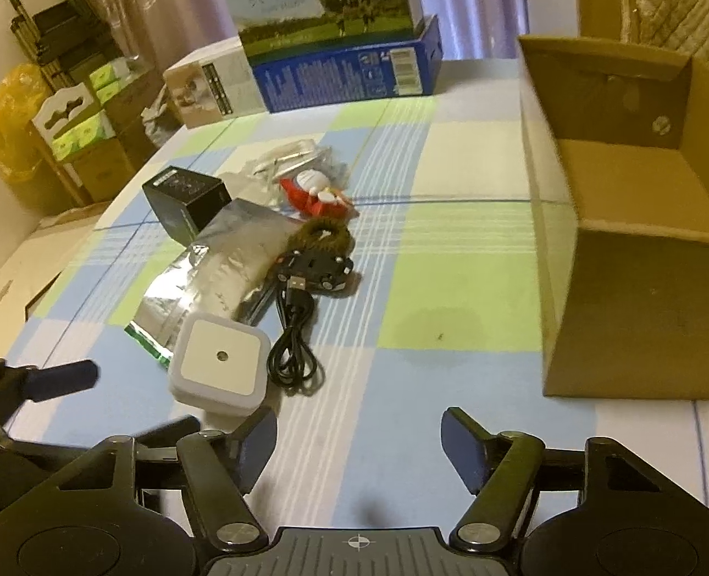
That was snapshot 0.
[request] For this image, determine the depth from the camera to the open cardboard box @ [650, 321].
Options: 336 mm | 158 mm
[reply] 158 mm
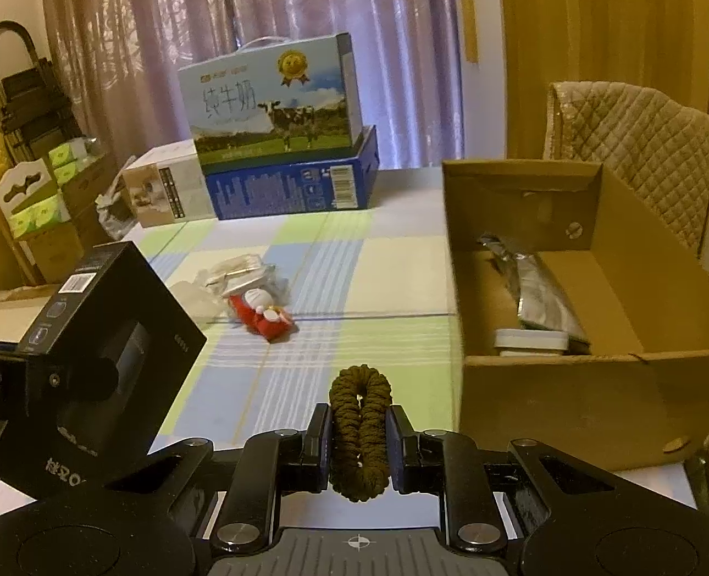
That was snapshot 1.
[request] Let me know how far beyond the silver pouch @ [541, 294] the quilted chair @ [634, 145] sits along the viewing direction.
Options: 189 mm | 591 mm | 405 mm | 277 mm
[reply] 277 mm
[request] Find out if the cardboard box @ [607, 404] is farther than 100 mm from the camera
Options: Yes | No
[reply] Yes
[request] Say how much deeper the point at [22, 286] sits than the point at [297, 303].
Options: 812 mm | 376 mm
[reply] 812 mm
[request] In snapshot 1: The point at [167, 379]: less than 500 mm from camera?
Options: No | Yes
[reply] Yes
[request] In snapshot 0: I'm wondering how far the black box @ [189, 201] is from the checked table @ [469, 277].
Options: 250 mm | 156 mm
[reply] 250 mm
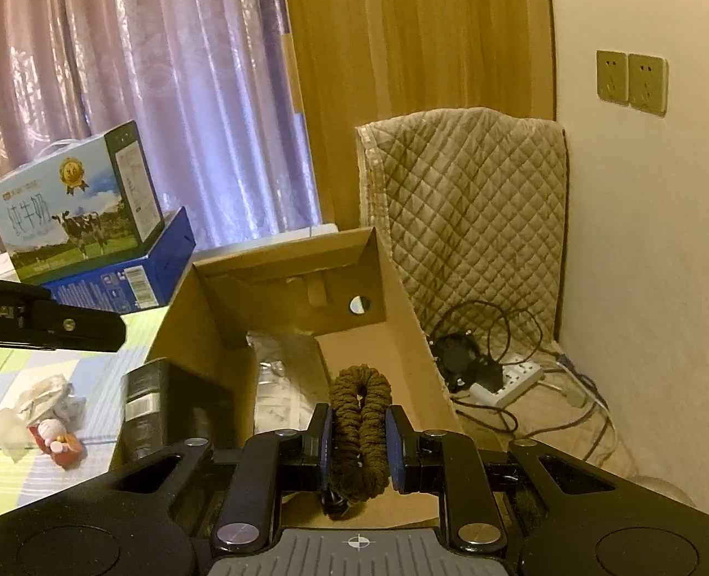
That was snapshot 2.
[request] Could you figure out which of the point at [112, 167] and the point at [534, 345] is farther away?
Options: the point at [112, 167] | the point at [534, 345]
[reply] the point at [534, 345]
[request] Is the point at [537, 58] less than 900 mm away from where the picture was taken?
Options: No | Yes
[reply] Yes
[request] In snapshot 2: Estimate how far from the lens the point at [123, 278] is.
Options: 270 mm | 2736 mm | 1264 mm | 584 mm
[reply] 584 mm
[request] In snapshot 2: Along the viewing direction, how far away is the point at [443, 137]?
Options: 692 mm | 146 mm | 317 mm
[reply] 692 mm
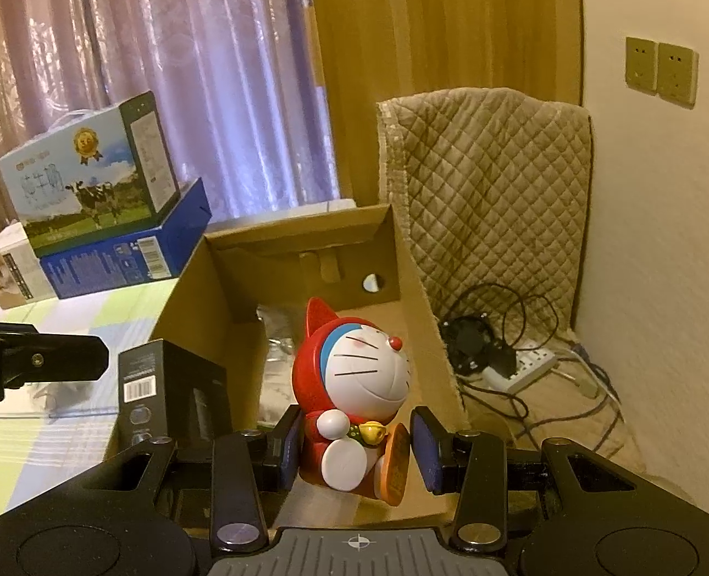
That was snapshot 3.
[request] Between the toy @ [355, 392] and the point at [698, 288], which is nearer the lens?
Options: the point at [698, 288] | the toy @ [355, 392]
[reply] the toy @ [355, 392]
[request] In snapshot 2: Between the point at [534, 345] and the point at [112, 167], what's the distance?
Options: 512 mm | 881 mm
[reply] 881 mm
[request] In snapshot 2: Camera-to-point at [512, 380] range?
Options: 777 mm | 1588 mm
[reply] 777 mm
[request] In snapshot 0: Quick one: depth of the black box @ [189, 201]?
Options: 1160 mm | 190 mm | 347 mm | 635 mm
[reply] 347 mm
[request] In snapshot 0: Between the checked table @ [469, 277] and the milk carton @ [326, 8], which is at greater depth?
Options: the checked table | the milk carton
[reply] the milk carton
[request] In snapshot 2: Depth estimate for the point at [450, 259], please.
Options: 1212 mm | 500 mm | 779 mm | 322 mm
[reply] 779 mm
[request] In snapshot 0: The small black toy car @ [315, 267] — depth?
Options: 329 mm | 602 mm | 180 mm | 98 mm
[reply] 329 mm
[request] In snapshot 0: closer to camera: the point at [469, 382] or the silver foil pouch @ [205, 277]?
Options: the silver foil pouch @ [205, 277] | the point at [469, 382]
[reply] the point at [469, 382]
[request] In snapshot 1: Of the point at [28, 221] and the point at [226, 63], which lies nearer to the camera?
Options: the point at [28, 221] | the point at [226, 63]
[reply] the point at [226, 63]
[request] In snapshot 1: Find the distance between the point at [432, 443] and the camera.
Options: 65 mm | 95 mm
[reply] 95 mm
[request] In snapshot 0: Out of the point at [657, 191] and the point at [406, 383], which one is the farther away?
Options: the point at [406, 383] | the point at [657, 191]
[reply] the point at [657, 191]
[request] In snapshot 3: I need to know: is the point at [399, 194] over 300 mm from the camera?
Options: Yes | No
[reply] Yes
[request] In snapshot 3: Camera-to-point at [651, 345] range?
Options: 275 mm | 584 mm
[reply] 584 mm
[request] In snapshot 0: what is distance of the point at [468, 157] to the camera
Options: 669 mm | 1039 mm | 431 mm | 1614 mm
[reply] 431 mm
